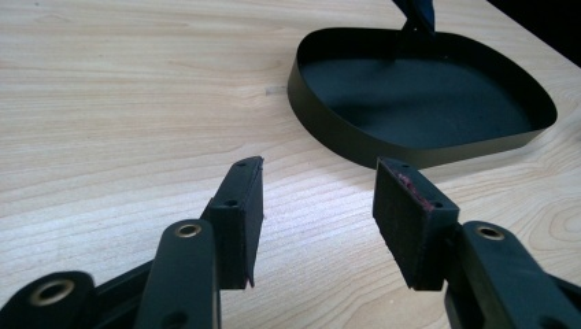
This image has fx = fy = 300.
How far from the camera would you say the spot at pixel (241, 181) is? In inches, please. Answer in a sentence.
It's roughly 3.4 in from the lens.
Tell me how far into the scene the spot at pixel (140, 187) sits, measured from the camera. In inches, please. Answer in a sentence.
It's 6.7 in away.
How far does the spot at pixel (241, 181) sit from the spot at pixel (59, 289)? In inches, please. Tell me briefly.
Just about 1.8 in.
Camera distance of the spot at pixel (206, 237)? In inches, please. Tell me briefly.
Maybe 2.6 in.
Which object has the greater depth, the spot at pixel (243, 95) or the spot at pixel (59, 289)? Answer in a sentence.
The spot at pixel (243, 95) sits farther back.
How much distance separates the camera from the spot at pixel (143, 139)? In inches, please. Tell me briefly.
Maybe 7.4 in.
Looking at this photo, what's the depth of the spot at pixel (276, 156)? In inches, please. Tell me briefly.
Approximately 8.2 in.
